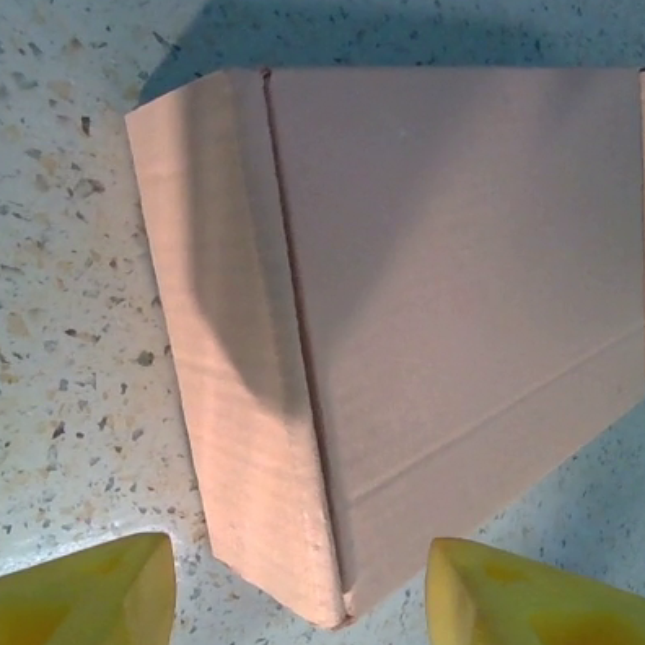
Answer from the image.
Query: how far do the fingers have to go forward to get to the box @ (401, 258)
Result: roughly 4.6 cm
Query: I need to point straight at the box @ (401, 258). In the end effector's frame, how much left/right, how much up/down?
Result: right by 1.9 cm; up by 3.2 cm
